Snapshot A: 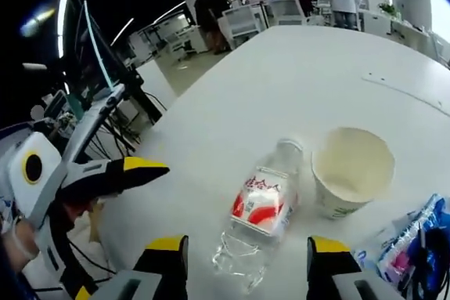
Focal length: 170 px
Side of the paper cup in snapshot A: right.
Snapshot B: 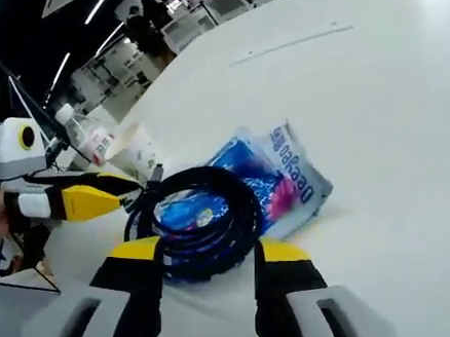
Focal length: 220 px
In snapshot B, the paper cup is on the left.
